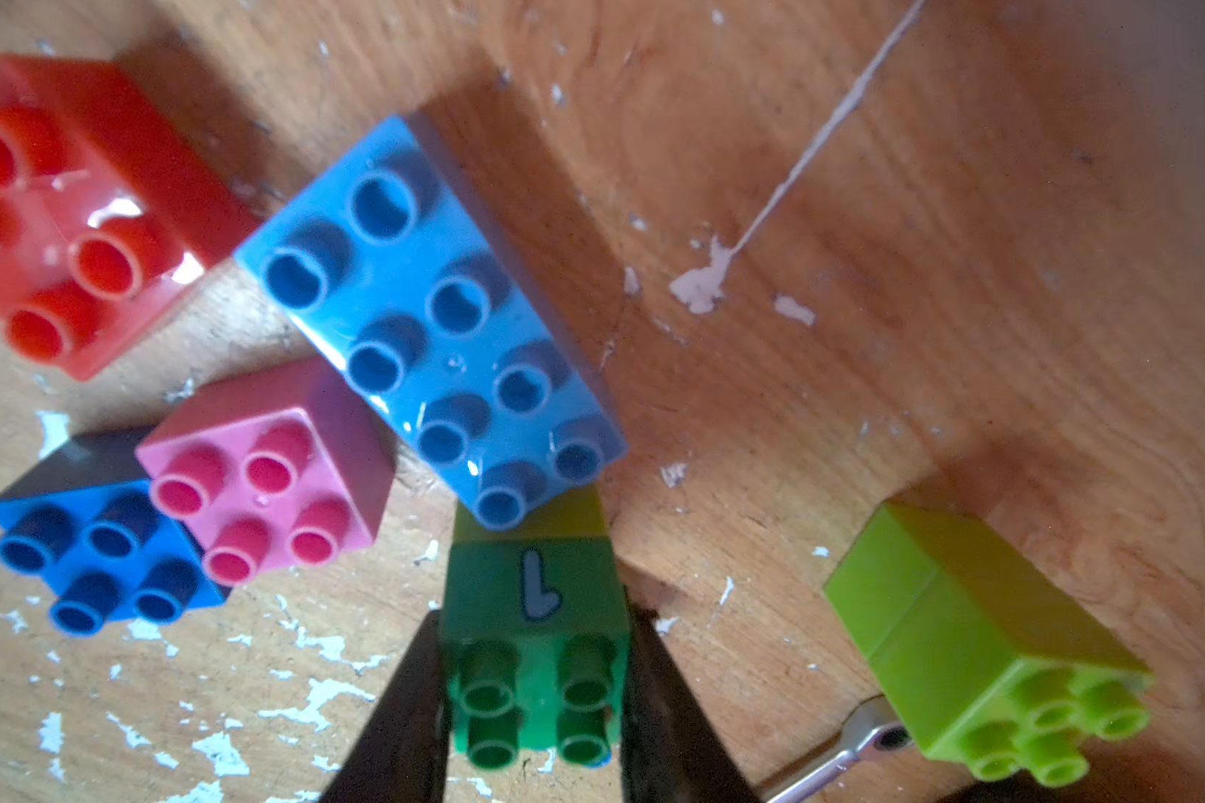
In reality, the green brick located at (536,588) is 3.0 centimetres wide.
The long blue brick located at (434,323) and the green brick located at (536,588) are 4.7 centimetres apart.
